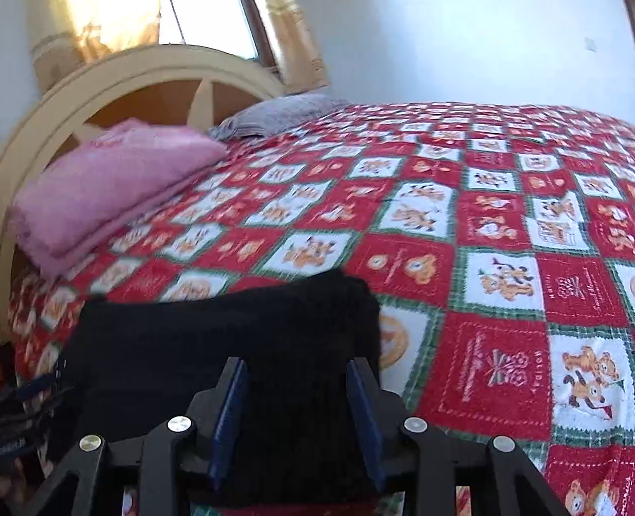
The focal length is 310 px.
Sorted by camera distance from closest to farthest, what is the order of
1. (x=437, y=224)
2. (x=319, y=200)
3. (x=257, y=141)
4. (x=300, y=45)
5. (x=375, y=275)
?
(x=375, y=275), (x=437, y=224), (x=319, y=200), (x=257, y=141), (x=300, y=45)

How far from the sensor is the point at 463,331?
19.4 centimetres

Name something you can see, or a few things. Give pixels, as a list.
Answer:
- pants [201,342]

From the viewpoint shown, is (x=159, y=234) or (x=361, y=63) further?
(x=361, y=63)

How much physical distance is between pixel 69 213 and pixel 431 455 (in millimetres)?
659

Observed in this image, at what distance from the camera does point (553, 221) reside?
0.908ft

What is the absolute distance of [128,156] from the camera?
580 millimetres

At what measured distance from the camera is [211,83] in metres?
1.16

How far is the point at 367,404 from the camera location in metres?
0.08

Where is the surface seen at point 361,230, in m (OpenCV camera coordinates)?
(0.047, -0.030, 0.326)

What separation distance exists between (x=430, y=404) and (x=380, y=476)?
11.0 centimetres

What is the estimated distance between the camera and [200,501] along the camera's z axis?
0.12m

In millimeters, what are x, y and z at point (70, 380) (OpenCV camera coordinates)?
(-209, 100, 183)

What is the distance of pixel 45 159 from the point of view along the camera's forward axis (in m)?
0.64

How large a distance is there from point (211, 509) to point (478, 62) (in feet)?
7.79

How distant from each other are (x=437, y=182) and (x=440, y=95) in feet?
6.28

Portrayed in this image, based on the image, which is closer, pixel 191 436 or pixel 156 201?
pixel 191 436

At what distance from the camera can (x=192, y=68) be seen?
1.06 meters
